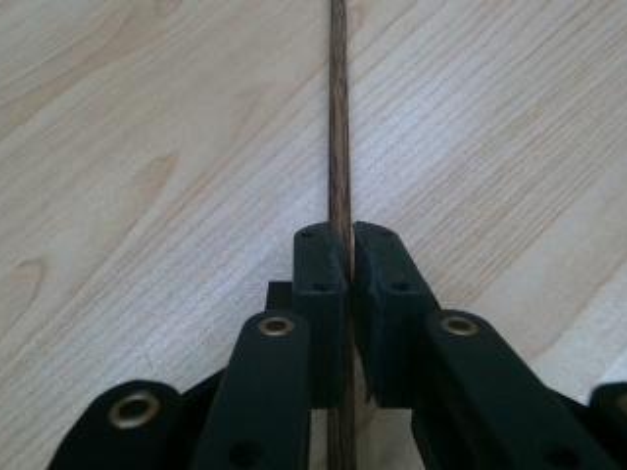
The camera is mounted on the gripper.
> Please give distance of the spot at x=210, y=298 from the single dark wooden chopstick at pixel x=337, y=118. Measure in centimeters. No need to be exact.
7
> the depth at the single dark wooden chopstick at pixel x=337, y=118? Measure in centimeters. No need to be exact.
13
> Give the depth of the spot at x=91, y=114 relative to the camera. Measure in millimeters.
142
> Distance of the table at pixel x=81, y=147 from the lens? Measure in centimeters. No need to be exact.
14
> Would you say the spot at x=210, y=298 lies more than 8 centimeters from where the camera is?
yes
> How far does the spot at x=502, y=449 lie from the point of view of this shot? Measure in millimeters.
48
